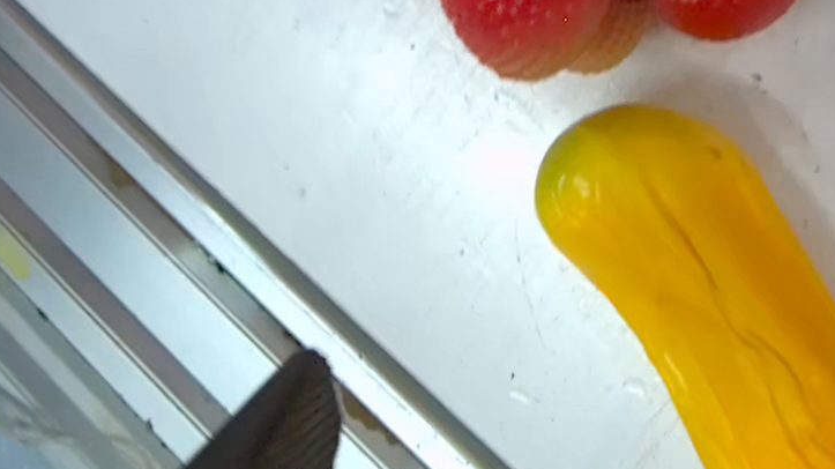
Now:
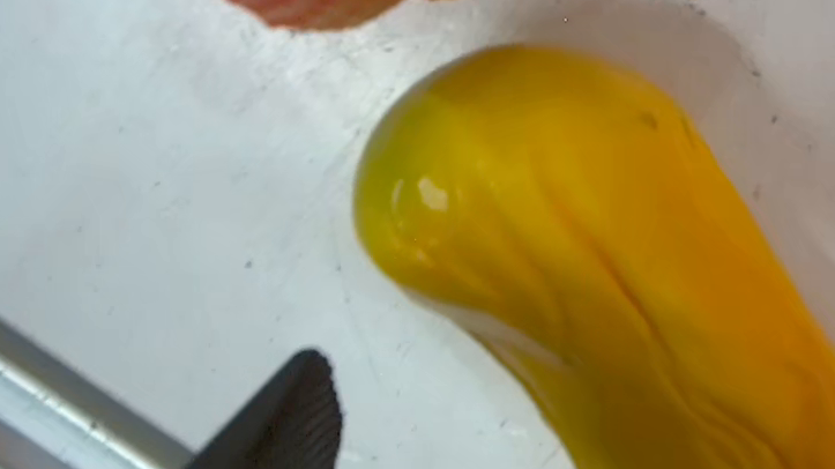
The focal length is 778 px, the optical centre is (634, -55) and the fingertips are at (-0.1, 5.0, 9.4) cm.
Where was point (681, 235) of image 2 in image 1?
[737, 229]
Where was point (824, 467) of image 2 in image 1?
[827, 391]
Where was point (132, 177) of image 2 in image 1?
[393, 189]
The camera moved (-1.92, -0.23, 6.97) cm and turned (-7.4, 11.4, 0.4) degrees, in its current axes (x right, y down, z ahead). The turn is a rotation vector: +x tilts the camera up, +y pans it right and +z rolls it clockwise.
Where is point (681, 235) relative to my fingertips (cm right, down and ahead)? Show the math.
Same point in image 1: (737, 229)
Lens distortion: small
Corrected for the turn = (737, 229) rotated by (7.4, -11.4, -0.4) degrees = (582, 118)
Parallax in y = 118 - 235 = -117 px
Pixels from centre = 118 - (-55) = 173 px
Depth = (focal length * move down - pixels from centre * move ahead) / parallax = (778 * (-0.23) - 173 * 6.97) / (-117) = (-178.94 - 1205.81) / (-117) = -1384.75 / (-117) = 11.8 cm
Right of the camera ≈ 0.7 cm
Down from the camera ≈ 4.2 cm
From the fingertips = (right, down, depth) - fingertips = (0.7, 4.2, 11.8) - (-0.1, 5.0, 9.4) = (0.8, -0.8, 2.4) cm
Between the fingers? no
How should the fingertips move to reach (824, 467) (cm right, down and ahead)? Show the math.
Same point in image 1: (827, 391)
Lens distortion: small
Corrected for the turn = (827, 391) rotated by (7.4, -11.4, -0.4) degrees = (664, 255)
Parallax in y = 255 - 467 = -212 px
Pixels from centre = 255 - (-55) = 310 px
Depth = (focal length * move down - pixels from centre * move ahead) / parallax = (778 * (-0.23) - 310 * 6.97) / (-212) = (-178.94 - 2160.7) / (-212) = -2339.64 / (-212) = 11.0 cm
Right of the camera ≈ 2.7 cm
Down from the camera ≈ 6.9 cm
From the fingertips = (right, down, depth) - fingertips = (2.7, 6.9, 11.0) - (-0.1, 5.0, 9.4) = (2.8, 1.9, 1.6) cm
Between the fingers? no
